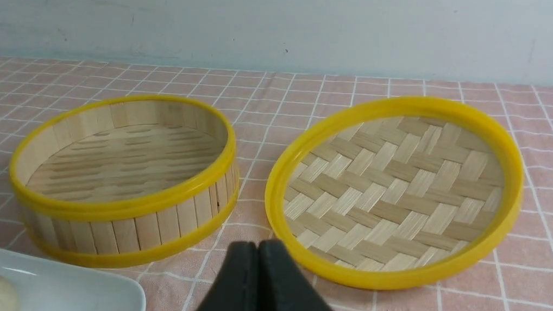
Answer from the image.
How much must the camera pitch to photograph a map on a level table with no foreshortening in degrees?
58
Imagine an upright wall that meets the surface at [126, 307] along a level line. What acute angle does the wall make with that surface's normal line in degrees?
39
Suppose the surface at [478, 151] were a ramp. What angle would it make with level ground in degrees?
35
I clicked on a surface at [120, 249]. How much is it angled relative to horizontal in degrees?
83
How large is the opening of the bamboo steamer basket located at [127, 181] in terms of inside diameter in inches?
8
